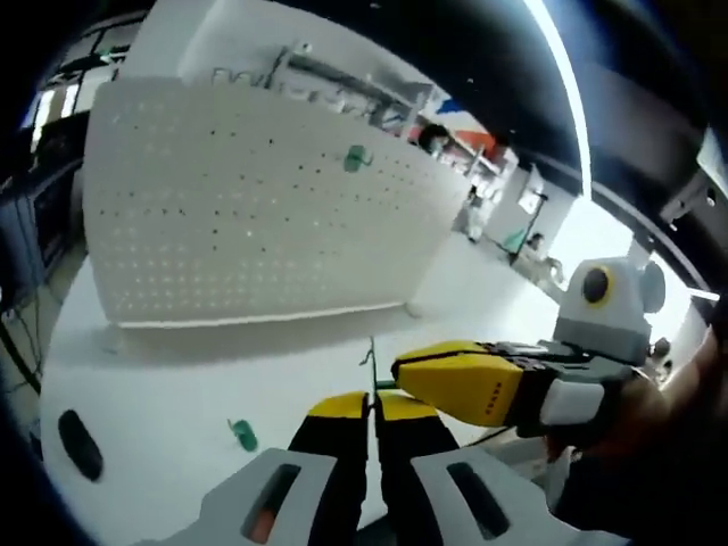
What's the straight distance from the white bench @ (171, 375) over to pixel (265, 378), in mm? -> About 155 mm.
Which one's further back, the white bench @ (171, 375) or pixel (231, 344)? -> Pixel (231, 344).
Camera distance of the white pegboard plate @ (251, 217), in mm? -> About 301 mm.
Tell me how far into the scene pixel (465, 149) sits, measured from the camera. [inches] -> About 121.6 in.
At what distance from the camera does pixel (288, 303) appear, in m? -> About 0.432 m.
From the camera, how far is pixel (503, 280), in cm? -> About 131.8 cm.
